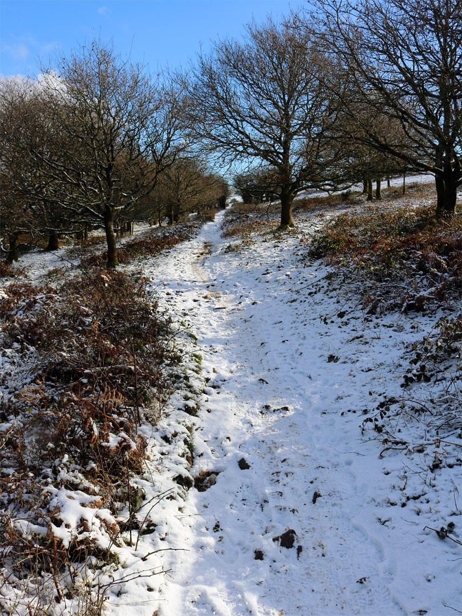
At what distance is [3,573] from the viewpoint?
2.46 m

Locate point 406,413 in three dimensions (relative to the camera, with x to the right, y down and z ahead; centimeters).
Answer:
(230, 139, 425)

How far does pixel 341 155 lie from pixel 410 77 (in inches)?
240

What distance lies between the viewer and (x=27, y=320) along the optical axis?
655cm

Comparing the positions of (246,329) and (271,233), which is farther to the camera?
(271,233)

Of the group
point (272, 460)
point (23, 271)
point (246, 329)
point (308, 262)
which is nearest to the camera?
point (272, 460)

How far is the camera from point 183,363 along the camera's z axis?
6.25 meters

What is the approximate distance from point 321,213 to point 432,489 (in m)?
21.7

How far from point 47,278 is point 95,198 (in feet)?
14.9

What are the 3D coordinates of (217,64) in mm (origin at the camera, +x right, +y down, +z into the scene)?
(-647, -11292, 15031)

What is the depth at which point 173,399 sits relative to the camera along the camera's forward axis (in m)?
5.32

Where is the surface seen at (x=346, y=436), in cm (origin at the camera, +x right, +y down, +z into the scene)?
(157, 174, 441)

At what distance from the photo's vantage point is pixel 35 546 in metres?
2.61

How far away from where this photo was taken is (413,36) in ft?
25.2

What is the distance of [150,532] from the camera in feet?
10.9

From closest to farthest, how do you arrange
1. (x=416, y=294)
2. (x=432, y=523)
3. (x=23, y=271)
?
1. (x=432, y=523)
2. (x=416, y=294)
3. (x=23, y=271)

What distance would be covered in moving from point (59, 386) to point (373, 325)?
5.75 meters

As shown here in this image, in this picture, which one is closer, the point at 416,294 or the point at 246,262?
the point at 416,294

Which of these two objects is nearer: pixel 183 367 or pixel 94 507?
pixel 94 507

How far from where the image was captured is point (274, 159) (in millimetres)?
16344

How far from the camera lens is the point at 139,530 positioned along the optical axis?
129 inches

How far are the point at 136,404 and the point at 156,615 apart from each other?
7.44 feet

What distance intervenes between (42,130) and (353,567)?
1605 cm
